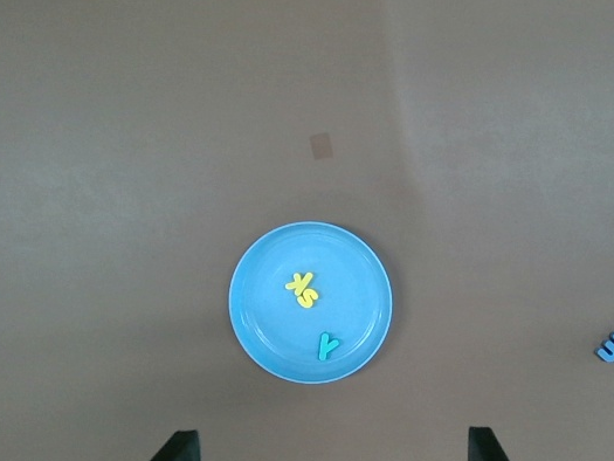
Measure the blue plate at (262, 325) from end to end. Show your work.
Physical size ≈ 19.8 cm
Opposite edges: (228, 302), (392, 302)
Size in pixels = 392 - 228 = 164 px
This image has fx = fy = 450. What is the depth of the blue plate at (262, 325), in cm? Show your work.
Depth = focal length * physical size / size in pixels = 450 * 19.8 / 164 = 54.3 cm
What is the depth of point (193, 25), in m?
0.539
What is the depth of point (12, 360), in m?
0.587
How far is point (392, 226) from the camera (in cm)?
55.8
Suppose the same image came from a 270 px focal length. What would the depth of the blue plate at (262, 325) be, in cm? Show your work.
Depth = focal length * physical size / size in pixels = 270 * 19.8 / 164 = 32.6 cm
